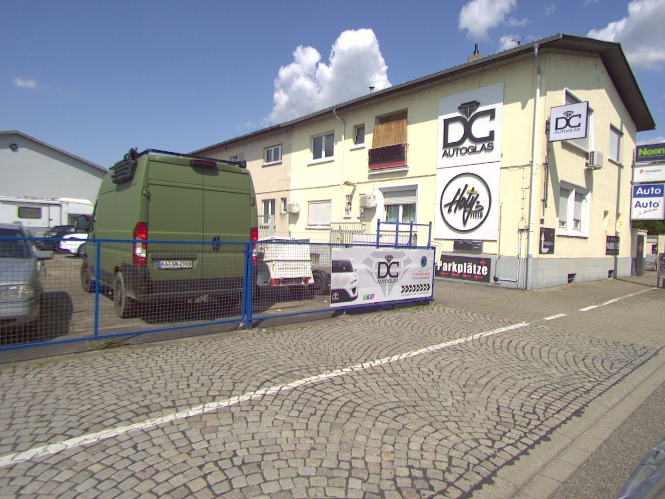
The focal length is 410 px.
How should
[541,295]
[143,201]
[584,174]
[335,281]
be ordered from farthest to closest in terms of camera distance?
[584,174] > [541,295] > [335,281] > [143,201]

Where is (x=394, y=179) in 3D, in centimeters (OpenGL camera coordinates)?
(256, 277, -1696)

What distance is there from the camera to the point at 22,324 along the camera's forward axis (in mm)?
4865

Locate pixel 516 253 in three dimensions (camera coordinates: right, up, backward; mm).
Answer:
(5908, -109, -13228)

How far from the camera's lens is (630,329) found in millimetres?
7604

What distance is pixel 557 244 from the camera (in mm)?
13477

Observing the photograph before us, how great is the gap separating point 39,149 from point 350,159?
22.5 meters

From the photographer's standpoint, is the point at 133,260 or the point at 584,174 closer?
the point at 133,260

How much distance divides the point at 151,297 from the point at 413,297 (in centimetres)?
518

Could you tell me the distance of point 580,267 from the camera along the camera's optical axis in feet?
49.0

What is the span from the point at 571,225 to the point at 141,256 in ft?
47.7

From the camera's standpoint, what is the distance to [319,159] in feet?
68.5

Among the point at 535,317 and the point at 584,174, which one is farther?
the point at 584,174

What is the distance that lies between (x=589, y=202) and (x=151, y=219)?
15712 mm

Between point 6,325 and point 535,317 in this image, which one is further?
point 535,317

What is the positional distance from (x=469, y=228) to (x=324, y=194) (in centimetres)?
805

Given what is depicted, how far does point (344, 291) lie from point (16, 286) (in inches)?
183

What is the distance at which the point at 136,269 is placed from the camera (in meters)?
5.06

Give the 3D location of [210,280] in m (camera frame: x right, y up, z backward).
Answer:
(-1.73, -0.42, -5.87)

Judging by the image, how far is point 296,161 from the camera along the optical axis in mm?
22110

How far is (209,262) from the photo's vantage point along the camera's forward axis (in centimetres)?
654

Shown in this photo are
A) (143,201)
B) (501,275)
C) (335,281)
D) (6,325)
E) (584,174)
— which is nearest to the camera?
(6,325)

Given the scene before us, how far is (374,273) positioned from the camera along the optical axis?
7890 millimetres
